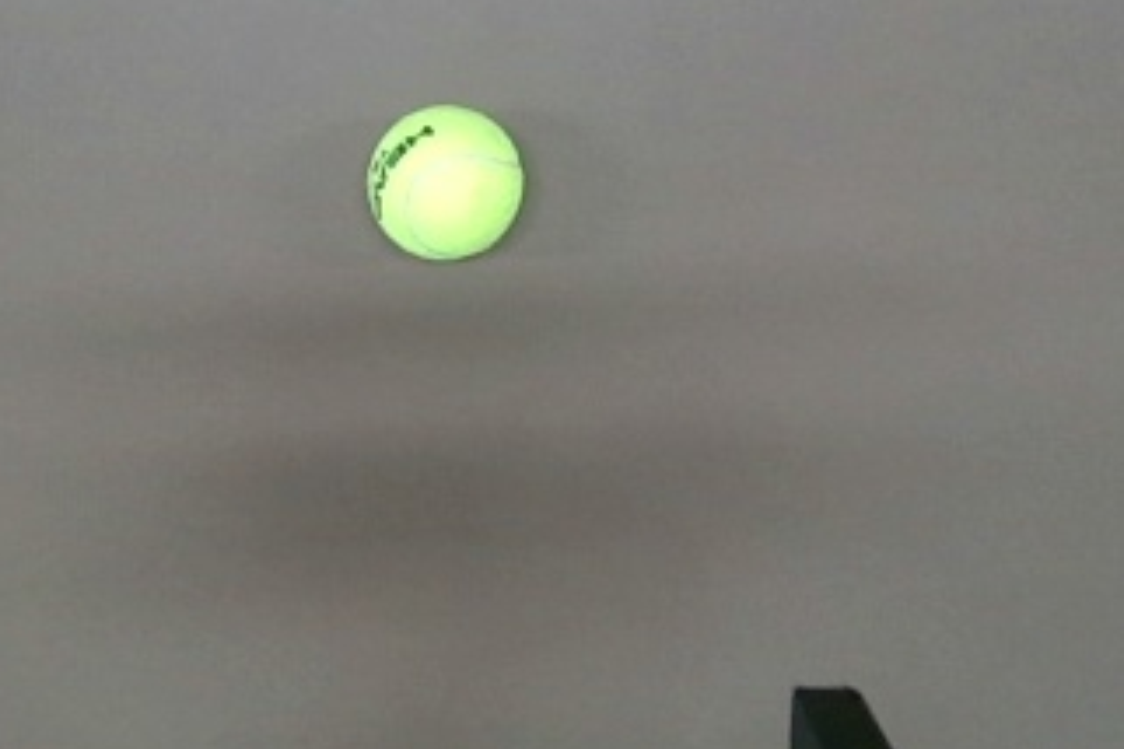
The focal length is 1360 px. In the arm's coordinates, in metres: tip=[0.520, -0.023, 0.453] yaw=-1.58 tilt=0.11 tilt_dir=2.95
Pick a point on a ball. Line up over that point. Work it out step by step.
Ball: pixel (449, 166)
Spot straight below the gripper: (475, 155)
Gap right in the image ≈ -0.010 m
Gap up in the image ≈ -0.004 m
Image right, in the arm's axes = (cos(yaw), sin(yaw)) = (cos(-1.58), sin(-1.58)) = (-0.009, -1.000)
Image up, in the arm's axes = (-sin(yaw), cos(yaw)) = (1.000, -0.009)
Move = gap right · image right + gap up · image up = -0.010 · (-0.009, -1.000) + (-0.004) · (1.000, -0.009) = (-0.004, 0.010) m
Target = tip + move = (0.520, -0.023) + (-0.004, 0.010) = (0.516, -0.013) m
Length of the move = √((-0.004)² + 0.010²) = 0.011 m
Lined up before the move (within 0.02 m)? 0.011 < 0.02, so yes
